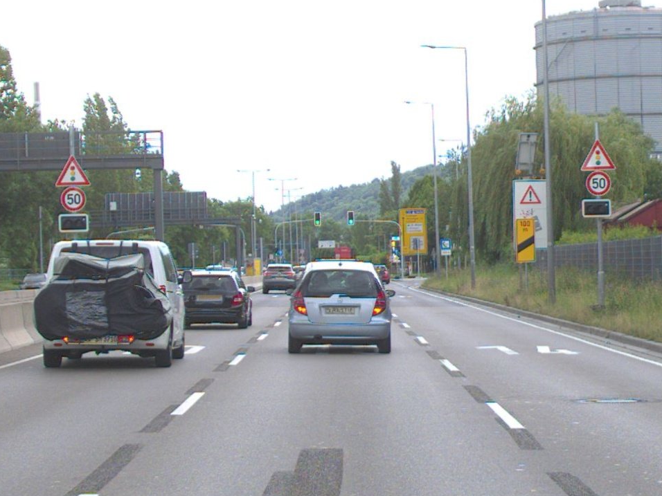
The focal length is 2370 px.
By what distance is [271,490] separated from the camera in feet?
52.7

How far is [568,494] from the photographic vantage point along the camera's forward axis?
15563 mm

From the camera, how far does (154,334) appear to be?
32.8 m

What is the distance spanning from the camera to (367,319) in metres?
39.3

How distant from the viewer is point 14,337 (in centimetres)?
4019

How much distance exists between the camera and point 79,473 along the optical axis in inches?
681

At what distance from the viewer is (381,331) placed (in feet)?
129
